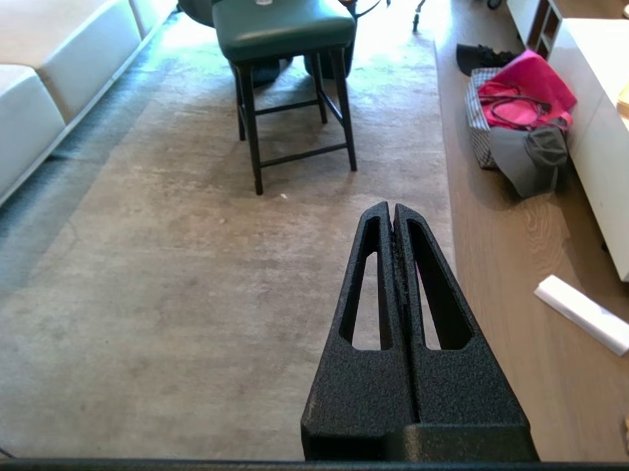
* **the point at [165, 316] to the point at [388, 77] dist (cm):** 164.5
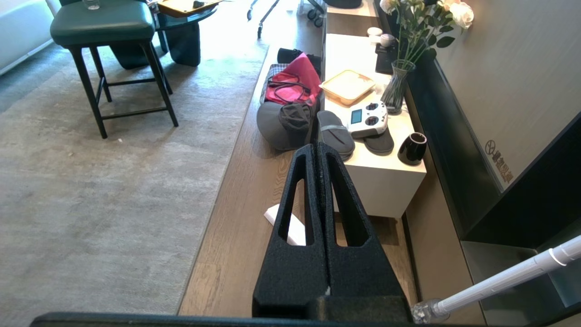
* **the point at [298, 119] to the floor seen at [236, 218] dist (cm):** 60.7
